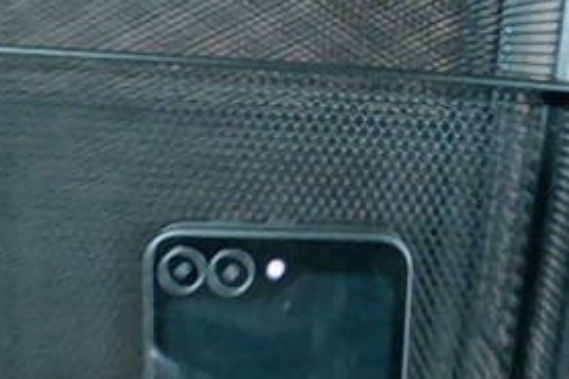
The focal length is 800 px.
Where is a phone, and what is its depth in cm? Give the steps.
Position in the image: (273, 326)
Endpoints: (147, 359), (405, 368)
Span in the image = sqrt((405 - 147)**2 + (368 - 359)**2) = 258 px
Actual span ~ 7.0 cm
Depth = focal length * actual span / span in the image = 800 * 7.0 / 258 = 21.7 cm
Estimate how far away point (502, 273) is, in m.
0.247
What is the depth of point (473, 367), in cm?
26.9
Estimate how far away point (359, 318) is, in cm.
21.1
